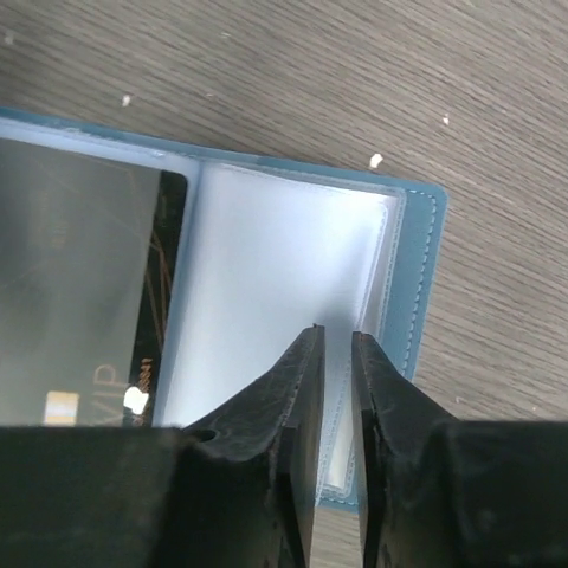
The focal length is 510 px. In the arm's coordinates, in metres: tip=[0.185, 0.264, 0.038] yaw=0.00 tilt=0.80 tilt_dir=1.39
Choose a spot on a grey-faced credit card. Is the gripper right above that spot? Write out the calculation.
Grey-faced credit card: pixel (81, 213)
Going straight down, the gripper lands at: (324, 333)
Gap right in the image ~ -0.070 m
Gap up in the image ~ 0.037 m
Image right, in the arm's axes = (cos(yaw), sin(yaw)) = (cos(0.00), sin(0.00)) = (1.000, 0.000)
Image up, in the arm's axes = (-sin(yaw), cos(yaw)) = (0.000, 1.000)
Move = gap right * image right + gap up * image up = -0.070 * (1.000, 0.000) + 0.037 * (0.000, 1.000) = (-0.070, 0.037) m
Target = tip + move = (0.185, 0.264) + (-0.070, 0.037) = (0.115, 0.301) m
Length of the move = sqrt((-0.070)**2 + 0.037**2) = 0.079 m
Lined up (within 0.02 m)? 0.079 >= 0.02, so no
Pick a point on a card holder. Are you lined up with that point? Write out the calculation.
Card holder: pixel (308, 239)
Going straight down, the gripper lands at: (324, 333)
Gap right in the image ~ -0.005 m
Gap up in the image ~ 0.030 m
Image right, in the arm's axes = (cos(yaw), sin(yaw)) = (cos(0.00), sin(0.00)) = (1.000, 0.000)
Image up, in the arm's axes = (-sin(yaw), cos(yaw)) = (0.000, 1.000)
Move = gap right * image right + gap up * image up = -0.005 * (1.000, 0.000) + 0.030 * (0.000, 1.000) = (-0.005, 0.030) m
Target = tip + move = (0.185, 0.264) + (-0.005, 0.030) = (0.180, 0.294) m
Length of the move = sqrt((-0.005)**2 + 0.030**2) = 0.030 m
Lined up (within 0.02 m)? 0.030 >= 0.02, so no
